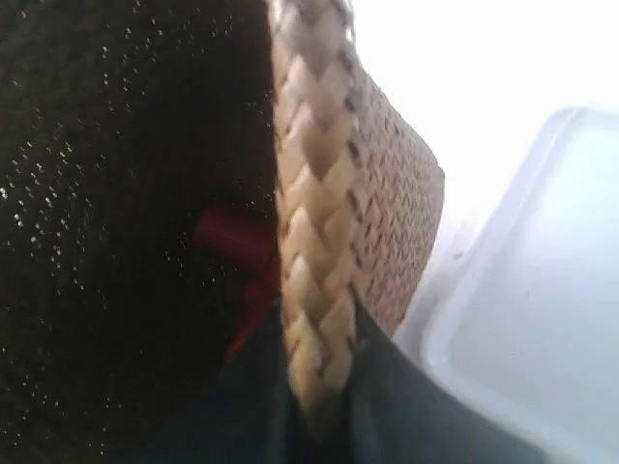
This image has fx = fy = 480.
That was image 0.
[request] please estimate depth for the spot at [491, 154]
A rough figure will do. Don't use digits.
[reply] forty-two centimetres
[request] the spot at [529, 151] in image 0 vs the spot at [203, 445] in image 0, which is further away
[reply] the spot at [529, 151] in image 0
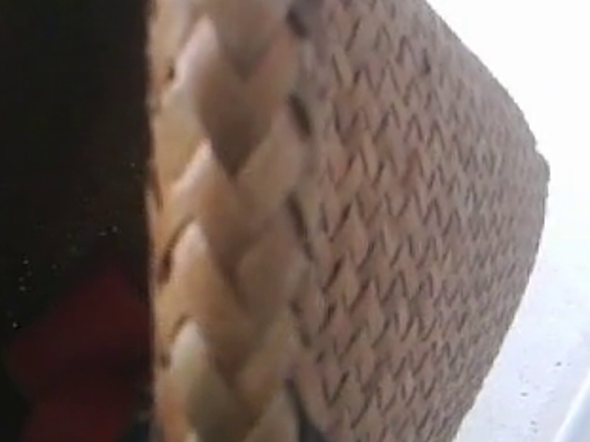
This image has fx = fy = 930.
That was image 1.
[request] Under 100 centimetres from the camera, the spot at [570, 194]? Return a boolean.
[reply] true
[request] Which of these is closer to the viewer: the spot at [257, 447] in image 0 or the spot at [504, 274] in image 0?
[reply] the spot at [257, 447] in image 0
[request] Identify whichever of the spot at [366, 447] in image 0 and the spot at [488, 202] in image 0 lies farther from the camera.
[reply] the spot at [488, 202] in image 0
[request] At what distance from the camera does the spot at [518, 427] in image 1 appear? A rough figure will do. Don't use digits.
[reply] forty-four centimetres
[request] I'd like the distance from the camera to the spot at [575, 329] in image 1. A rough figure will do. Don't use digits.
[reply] forty-seven centimetres
